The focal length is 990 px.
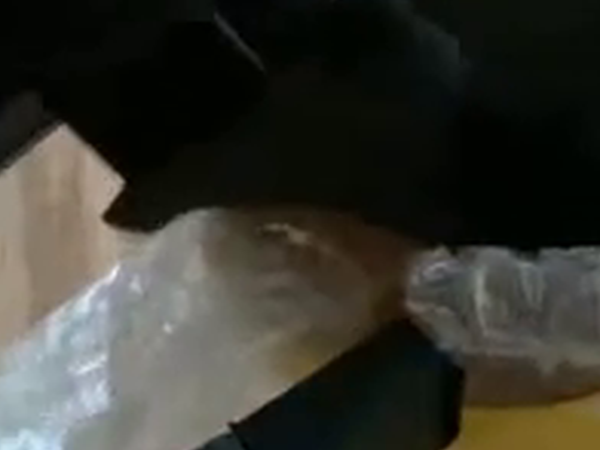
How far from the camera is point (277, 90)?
11.1 cm

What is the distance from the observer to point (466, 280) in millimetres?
103

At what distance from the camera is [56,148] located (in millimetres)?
303

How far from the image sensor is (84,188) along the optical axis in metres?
0.288

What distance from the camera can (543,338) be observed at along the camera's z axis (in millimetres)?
100

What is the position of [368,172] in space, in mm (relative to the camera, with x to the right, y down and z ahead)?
(8, -6, 119)

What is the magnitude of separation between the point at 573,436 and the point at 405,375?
36 mm

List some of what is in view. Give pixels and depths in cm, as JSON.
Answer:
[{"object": "bubble wrap", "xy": [555, 292], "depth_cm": 10.1}]

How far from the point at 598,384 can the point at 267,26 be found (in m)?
0.053

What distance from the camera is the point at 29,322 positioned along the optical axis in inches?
10.36

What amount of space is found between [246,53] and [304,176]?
17mm

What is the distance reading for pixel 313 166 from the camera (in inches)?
4.69

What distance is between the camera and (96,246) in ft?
0.897

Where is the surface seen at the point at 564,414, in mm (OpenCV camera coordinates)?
(30, 22, 110)
